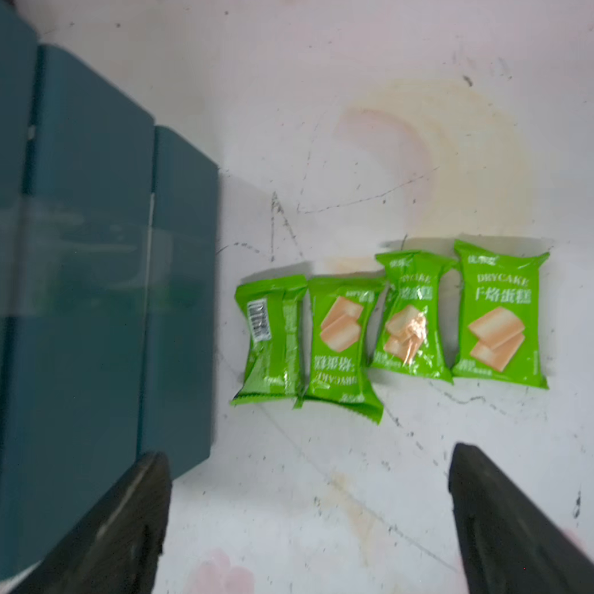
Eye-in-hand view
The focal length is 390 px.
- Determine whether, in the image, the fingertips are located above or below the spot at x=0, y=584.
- In the image, the fingertips are above the spot at x=0, y=584.
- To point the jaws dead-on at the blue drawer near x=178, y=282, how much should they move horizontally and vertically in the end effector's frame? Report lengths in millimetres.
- It's 83 millimetres left and 38 millimetres down.
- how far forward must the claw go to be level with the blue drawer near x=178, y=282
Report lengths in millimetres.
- 147 millimetres or so.
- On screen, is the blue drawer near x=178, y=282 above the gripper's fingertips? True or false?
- True.
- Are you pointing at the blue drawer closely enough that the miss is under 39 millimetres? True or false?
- false
